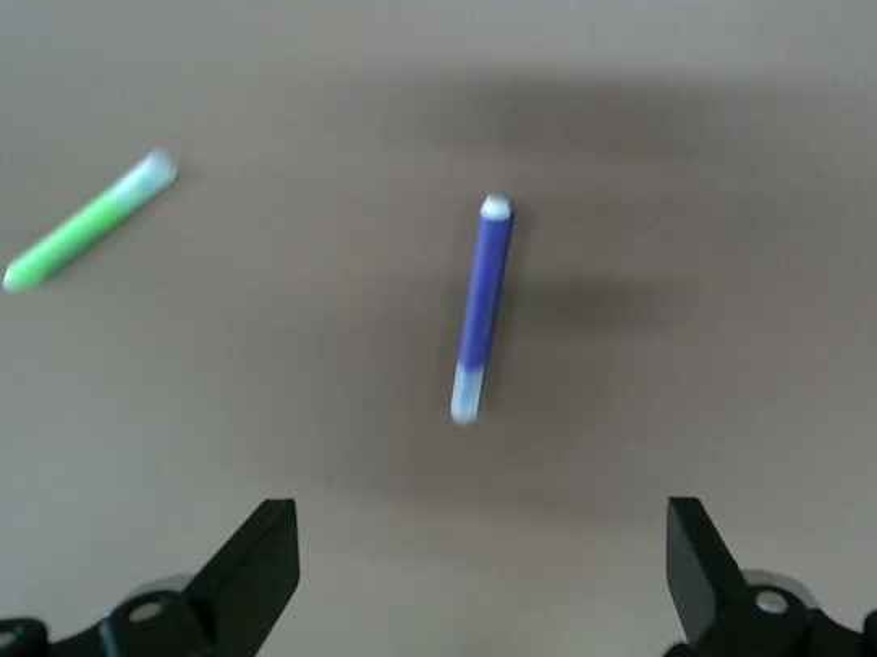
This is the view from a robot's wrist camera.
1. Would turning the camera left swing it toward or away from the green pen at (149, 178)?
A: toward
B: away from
A
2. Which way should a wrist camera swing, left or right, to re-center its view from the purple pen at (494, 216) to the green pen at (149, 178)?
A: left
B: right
A
